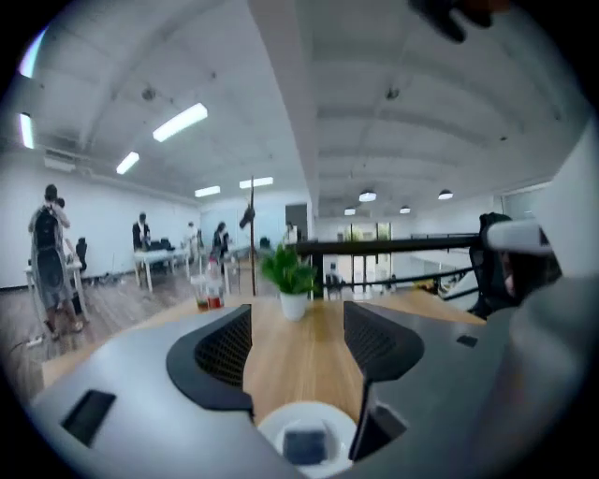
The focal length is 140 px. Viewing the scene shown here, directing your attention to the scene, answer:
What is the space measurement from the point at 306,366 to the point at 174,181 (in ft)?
22.76

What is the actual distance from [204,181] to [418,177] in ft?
31.37

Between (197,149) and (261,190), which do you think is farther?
(261,190)

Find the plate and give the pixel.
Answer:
[272,431]

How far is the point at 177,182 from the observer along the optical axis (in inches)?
178.33

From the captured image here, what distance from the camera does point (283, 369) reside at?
268 mm

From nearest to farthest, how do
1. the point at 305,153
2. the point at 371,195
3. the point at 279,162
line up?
the point at 305,153 < the point at 371,195 < the point at 279,162

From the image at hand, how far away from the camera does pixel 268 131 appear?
3041 mm

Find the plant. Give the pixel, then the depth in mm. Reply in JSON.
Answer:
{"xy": [292, 278], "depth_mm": 483}

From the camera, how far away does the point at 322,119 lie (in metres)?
2.72

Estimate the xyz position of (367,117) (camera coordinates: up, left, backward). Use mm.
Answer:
(2789, -1587, -2481)

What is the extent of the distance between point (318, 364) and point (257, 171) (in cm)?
580.3

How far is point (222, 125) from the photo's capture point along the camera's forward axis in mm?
2578

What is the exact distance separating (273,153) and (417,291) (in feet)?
15.55

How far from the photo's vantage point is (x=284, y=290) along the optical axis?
48.7 cm

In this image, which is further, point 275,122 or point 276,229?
point 276,229

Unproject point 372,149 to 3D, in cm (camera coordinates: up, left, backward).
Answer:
(275.2, -227.1, -366.4)

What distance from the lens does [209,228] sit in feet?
19.05

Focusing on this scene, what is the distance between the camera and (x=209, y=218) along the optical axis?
580.6 cm
